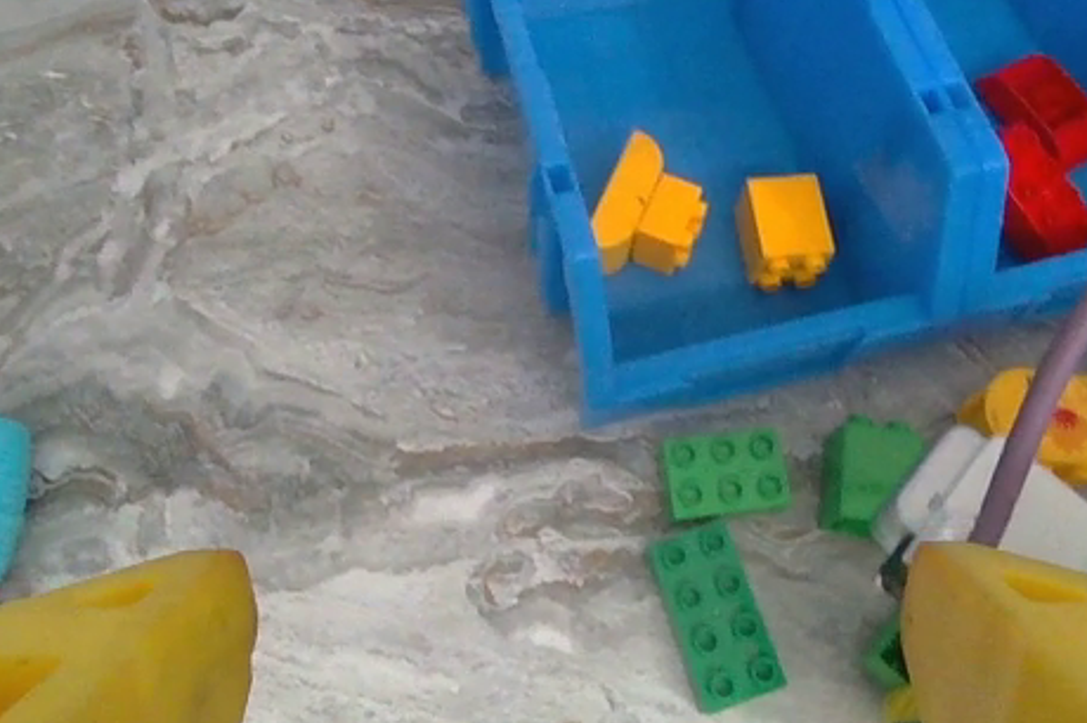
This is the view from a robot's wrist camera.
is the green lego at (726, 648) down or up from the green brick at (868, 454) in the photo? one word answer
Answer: down
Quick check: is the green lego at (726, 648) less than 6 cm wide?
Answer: Yes.
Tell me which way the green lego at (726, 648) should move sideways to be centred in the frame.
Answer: left
